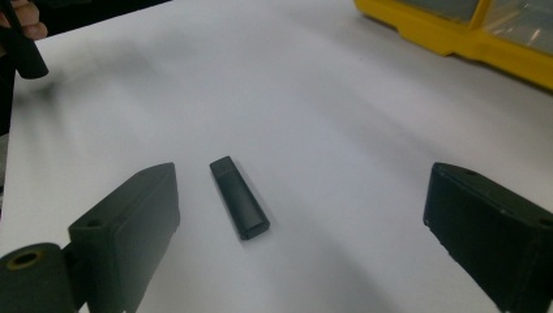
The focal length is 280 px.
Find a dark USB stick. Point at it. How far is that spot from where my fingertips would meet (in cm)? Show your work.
Where the fingertips would meet: pixel (298, 172), depth ≈ 11.2 cm
Dark USB stick: pixel (251, 219), depth ≈ 16.3 cm
Ahead = object depth - fingertip depth = 16.3 - 11.2 = 5.1 cm
Right of the fingertips ≈ -2.3 cm
Down from the fingertips ≈ 3.0 cm
Total distance = √(ahead² + right² + down²) = √(5.1² + (-2.3)² + 3.0²) = 6.3 cm
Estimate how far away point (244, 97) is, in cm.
25.4
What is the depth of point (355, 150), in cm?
19.8
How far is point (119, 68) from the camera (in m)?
0.314
